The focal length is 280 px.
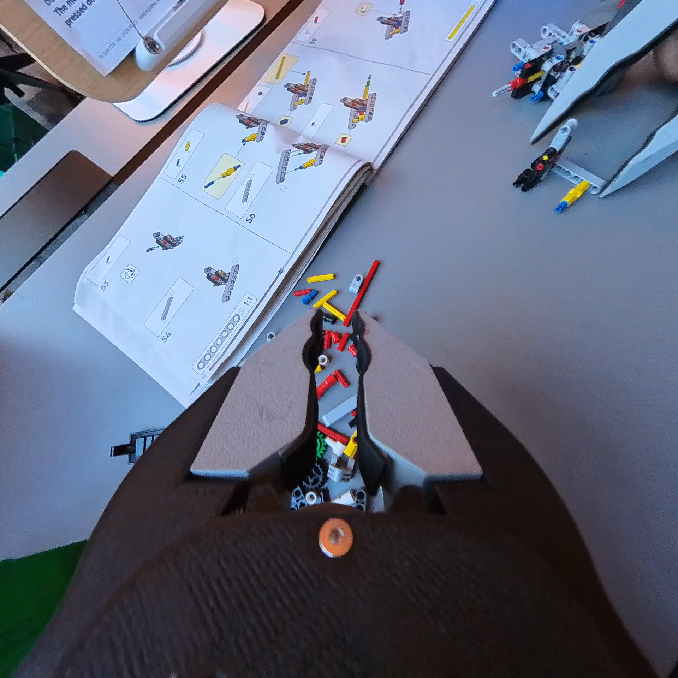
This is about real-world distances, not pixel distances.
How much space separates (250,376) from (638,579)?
245 mm

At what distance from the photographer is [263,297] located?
0.242 metres

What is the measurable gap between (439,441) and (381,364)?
0.032 metres

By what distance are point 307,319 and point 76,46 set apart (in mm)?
344

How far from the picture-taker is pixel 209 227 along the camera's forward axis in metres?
0.273

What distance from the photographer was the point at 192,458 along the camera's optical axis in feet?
0.219

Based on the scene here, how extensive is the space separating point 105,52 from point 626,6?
404 millimetres

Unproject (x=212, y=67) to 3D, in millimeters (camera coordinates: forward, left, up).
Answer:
(362, 161, 345)

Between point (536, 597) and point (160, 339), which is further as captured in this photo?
point (160, 339)

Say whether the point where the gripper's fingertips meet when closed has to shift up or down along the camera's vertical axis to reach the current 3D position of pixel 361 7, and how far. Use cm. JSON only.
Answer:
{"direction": "up", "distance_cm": 37.8}

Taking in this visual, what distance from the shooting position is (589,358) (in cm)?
19.8

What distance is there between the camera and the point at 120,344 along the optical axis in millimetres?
265

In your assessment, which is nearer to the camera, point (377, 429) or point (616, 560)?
point (377, 429)

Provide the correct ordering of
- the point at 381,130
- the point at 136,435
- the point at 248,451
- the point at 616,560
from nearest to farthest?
the point at 248,451 < the point at 616,560 < the point at 136,435 < the point at 381,130

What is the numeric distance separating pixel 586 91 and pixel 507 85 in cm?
7.8

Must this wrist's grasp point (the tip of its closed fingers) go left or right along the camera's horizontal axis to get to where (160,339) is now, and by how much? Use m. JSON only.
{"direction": "left", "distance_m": 0.161}

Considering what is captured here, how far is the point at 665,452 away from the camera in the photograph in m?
0.176

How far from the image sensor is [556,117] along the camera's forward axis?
22.3 centimetres

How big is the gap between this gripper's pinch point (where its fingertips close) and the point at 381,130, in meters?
0.233

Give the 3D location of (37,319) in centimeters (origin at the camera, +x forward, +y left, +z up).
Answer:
(29.2, 31.0, 2.0)

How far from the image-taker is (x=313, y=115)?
0.301 meters

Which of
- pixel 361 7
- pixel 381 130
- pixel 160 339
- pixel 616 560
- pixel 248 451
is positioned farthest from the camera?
pixel 361 7

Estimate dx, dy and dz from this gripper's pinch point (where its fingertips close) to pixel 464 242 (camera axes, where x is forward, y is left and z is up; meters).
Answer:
(0.086, -0.105, 0.066)

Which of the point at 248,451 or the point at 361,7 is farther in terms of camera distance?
the point at 361,7

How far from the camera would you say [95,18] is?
0.245 m

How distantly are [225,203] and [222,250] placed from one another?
0.047 metres

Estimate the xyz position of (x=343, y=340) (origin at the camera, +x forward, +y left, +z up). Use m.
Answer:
(0.228, -0.003, -0.001)
